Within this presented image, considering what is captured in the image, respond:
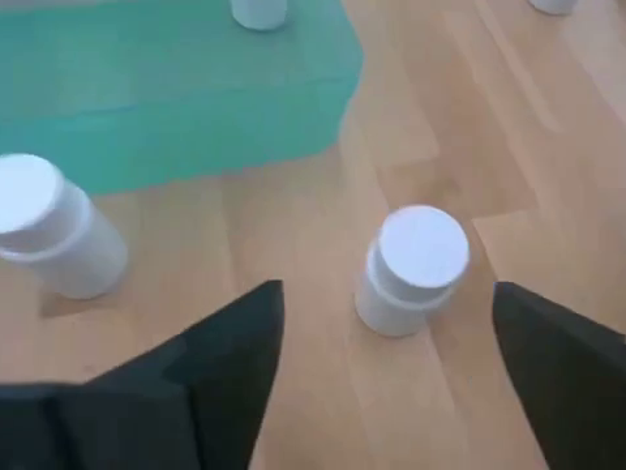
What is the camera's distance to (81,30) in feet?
1.010

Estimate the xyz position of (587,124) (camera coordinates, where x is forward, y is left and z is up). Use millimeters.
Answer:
(286, -197, 79)

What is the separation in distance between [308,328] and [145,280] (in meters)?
0.088

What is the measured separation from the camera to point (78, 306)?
0.218 metres

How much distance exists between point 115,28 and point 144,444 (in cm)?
33.5

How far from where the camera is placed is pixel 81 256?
19.0cm

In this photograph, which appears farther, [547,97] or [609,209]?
[547,97]

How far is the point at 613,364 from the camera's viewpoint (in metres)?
0.058

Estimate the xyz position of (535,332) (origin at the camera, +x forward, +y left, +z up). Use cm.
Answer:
(7.8, -4.3, -1.9)

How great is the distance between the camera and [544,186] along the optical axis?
260 millimetres

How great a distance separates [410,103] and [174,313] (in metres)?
0.203

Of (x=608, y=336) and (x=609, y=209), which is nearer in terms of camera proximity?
(x=608, y=336)

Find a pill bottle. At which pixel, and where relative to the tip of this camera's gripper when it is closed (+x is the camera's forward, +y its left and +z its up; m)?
(412,269), offset (0.049, -0.018, 0.007)

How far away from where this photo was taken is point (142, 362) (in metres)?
0.066

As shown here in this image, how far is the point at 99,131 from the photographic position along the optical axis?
19.9cm

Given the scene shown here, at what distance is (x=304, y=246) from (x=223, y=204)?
53 mm

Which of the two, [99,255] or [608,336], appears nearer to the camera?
[608,336]

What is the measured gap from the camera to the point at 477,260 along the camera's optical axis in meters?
0.235
